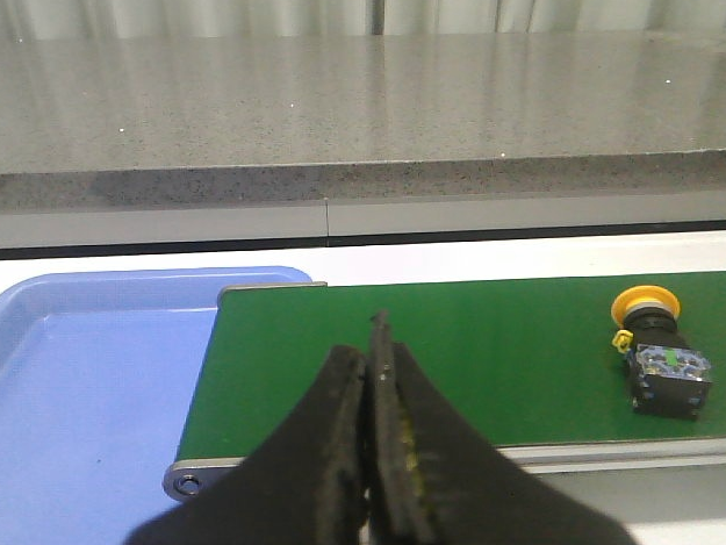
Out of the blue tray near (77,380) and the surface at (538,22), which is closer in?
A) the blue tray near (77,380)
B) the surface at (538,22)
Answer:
A
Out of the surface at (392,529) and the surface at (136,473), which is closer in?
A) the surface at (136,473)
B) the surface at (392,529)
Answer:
B
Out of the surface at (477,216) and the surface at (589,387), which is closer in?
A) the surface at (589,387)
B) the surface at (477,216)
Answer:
A
